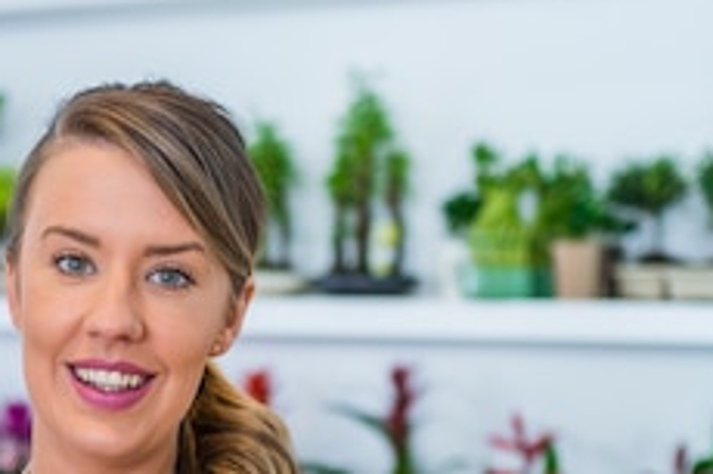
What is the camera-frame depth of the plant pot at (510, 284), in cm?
298.0
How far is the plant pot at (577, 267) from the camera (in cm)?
294.3
